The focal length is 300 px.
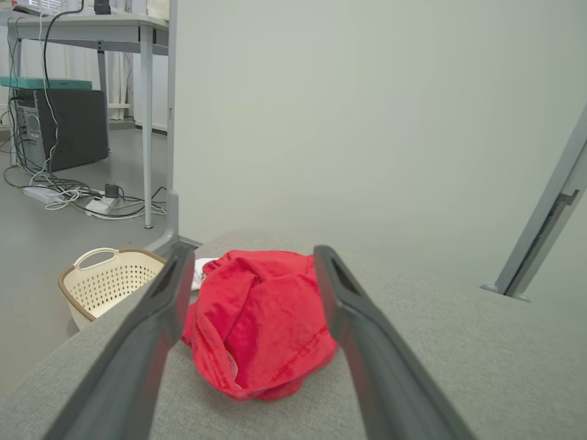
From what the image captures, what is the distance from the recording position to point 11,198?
1271mm

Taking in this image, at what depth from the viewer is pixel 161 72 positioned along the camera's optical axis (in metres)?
2.225

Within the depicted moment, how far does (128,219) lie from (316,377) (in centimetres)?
131.0

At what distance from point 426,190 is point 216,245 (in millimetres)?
531

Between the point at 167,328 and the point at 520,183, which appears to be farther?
the point at 520,183

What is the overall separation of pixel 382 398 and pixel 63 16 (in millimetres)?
1541

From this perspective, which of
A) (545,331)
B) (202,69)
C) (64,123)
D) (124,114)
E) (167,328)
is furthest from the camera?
(124,114)

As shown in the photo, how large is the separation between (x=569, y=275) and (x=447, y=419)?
0.892 meters

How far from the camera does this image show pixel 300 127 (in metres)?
0.803

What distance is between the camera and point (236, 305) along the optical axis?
243 millimetres

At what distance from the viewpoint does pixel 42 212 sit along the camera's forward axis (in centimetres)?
120.2

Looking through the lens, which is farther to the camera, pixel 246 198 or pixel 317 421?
pixel 246 198

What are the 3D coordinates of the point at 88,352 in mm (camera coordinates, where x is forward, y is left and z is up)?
(251, 188, -123)

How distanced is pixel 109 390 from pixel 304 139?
2.621ft

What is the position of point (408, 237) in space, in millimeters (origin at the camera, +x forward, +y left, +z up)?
(802, -291, -46)

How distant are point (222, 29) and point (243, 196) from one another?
0.449 metres

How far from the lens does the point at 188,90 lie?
868 mm

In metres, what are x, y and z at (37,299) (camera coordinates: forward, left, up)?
(0.757, 0.722, -0.225)

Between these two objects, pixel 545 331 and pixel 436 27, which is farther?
pixel 436 27

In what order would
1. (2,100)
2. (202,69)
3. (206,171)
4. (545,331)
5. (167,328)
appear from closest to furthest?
(167,328) < (545,331) < (202,69) < (206,171) < (2,100)

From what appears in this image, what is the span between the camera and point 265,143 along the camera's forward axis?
84.6 cm

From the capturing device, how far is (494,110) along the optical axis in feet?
2.186

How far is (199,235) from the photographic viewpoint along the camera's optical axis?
40.31 inches
